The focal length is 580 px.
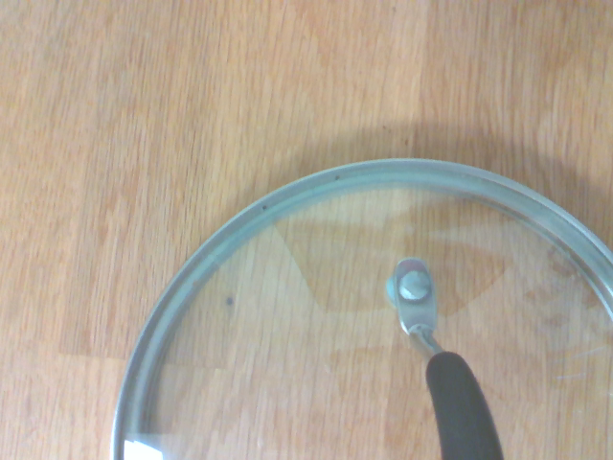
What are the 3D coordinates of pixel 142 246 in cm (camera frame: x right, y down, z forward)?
(-5.2, 0.7, 18.3)

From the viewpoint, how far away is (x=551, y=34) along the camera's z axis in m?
0.19

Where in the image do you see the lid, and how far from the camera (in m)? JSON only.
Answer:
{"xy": [383, 316], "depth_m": 0.180}

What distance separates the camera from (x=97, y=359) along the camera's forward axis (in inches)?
7.11

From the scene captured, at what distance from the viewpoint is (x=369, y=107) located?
0.611 ft

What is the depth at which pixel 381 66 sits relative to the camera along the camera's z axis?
18.7cm

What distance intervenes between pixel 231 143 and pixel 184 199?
0.02 meters

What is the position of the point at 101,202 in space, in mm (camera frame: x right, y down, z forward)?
(-65, -7, 183)

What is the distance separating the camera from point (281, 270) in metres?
0.18

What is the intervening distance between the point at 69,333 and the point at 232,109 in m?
0.09

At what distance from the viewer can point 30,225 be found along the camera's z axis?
0.18 meters

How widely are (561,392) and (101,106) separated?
6.57 inches

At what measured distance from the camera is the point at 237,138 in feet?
0.61

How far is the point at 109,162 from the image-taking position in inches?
7.22

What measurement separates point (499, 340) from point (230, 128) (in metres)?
0.11
